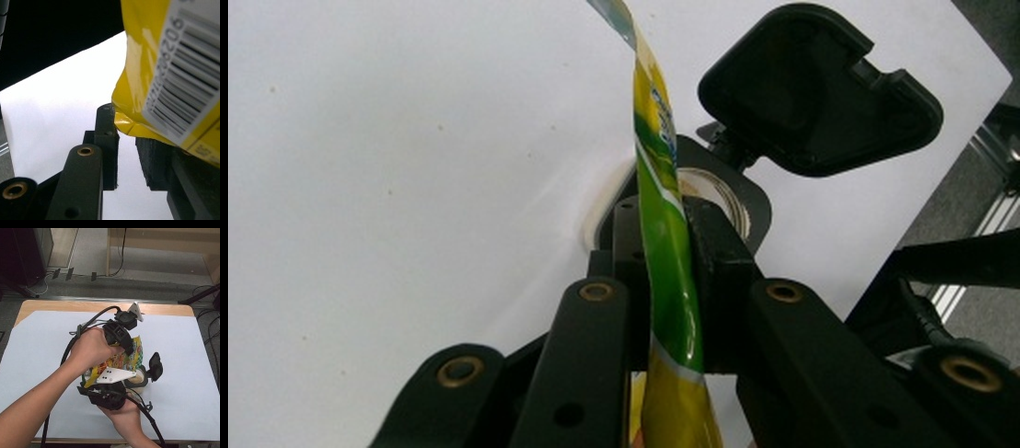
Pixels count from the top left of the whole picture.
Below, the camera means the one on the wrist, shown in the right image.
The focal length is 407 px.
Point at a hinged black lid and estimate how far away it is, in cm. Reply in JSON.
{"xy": [816, 88], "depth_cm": 14.6}
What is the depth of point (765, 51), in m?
0.143
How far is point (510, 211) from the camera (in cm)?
25.5
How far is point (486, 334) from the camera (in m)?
0.253
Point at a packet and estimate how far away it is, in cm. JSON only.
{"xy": [668, 252], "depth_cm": 8.6}
